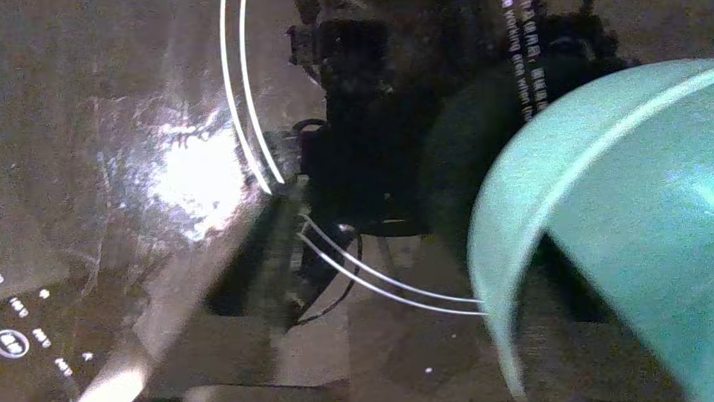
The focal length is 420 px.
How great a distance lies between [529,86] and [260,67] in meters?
0.084

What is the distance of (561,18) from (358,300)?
11.6 cm

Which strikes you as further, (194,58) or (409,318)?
(409,318)

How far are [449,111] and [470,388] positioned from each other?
12.1 cm

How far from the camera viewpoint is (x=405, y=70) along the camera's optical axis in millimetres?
129

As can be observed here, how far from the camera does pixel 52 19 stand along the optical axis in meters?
0.119

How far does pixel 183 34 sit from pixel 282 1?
0.100ft

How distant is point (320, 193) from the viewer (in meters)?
0.143

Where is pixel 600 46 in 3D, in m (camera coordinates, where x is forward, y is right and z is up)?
(0.130, 0.076, 0.048)

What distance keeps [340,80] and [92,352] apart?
5.65 inches

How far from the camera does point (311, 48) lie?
0.125 meters

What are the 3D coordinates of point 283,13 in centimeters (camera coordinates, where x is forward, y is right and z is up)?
(12.2, -2.1, 5.4)

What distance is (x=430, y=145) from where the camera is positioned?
0.138m

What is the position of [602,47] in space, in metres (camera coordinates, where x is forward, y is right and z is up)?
(0.130, 0.076, 0.048)

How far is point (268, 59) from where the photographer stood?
126 millimetres

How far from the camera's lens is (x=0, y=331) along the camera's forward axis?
15.6cm

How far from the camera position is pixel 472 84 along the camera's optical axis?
13.2 centimetres

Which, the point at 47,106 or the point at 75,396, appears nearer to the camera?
the point at 47,106

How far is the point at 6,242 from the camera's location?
5.64 inches

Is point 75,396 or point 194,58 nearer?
point 194,58

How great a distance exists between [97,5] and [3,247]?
3.61 inches
